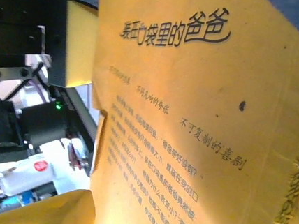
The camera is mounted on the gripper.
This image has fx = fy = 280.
Does the extended centerline of the gripper come within 1 cm of the book seen at column 207, row 126? (yes/no) -> no
Would the gripper still be short of the book seen at column 207, row 126 after advancing 2 cm in the direction it points? (yes/no) -> no
